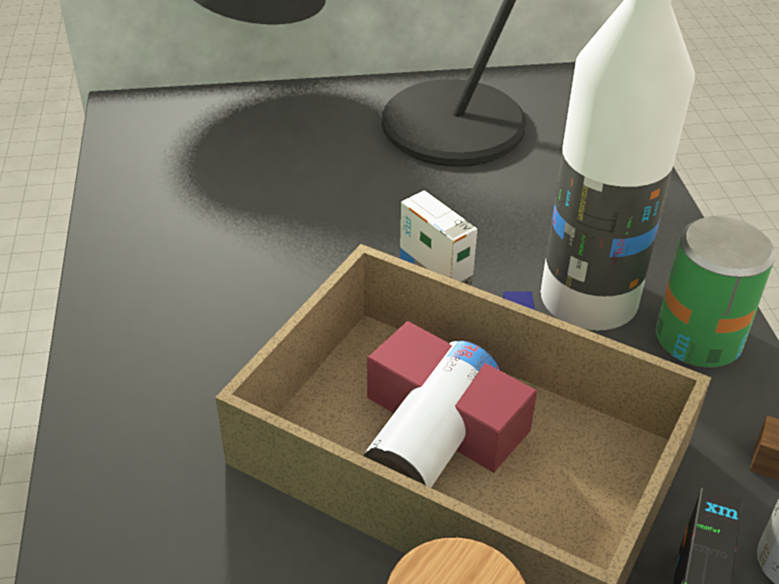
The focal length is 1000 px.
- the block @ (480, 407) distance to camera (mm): 743
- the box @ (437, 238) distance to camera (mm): 854
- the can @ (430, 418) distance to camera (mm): 729
